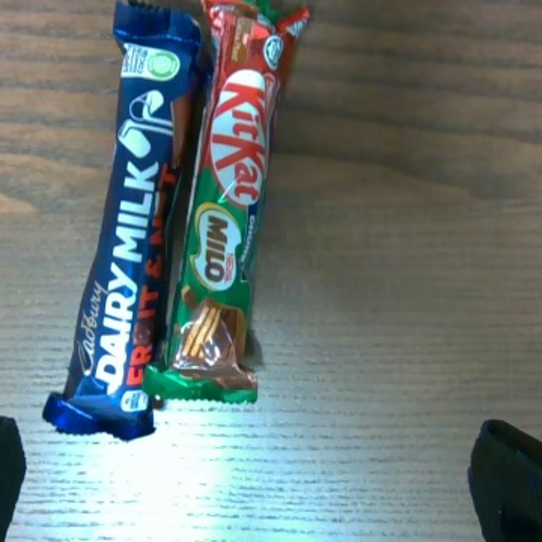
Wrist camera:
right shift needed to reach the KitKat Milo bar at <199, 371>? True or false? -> False
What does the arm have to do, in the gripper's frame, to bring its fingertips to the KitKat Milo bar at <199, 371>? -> Left 0.013 m, down 0.027 m, forward 0.058 m
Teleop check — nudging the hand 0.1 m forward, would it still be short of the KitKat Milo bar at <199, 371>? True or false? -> False
